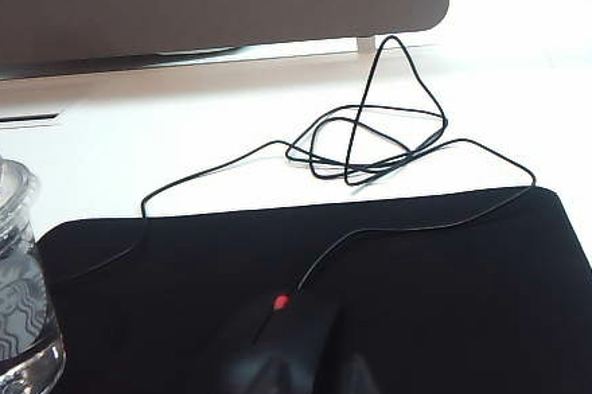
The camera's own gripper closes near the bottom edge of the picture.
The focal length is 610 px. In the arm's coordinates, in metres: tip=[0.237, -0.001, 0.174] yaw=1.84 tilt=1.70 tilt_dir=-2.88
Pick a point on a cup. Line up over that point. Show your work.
Cup: at (2, 355)
Going straight down, the gripper lands: below the picture
Offset right in the picture ≈ -0.176 m
Offset up in the picture ≈ 0.139 m
Picture right, in the arm's axes = (cos(yaw), sin(yaw)) = (cos(1.84), sin(1.84)) = (-0.266, 0.964)
Picture up, in the arm's axes = (-sin(yaw), cos(yaw)) = (-0.964, -0.266)
Move = offset right × picture right + offset up × picture up = -0.176 × (-0.266, 0.964) + 0.139 × (-0.964, -0.266) = (-0.087, -0.207) m
Target = tip + move = (0.237, -0.001) + (-0.087, -0.207) = (0.150, -0.208) m
Distance to move = √((-0.087)² + (-0.207)²) = 0.225 m
Lined up before the move (within 0.02 m)? 0.225 ≥ 0.02, so no
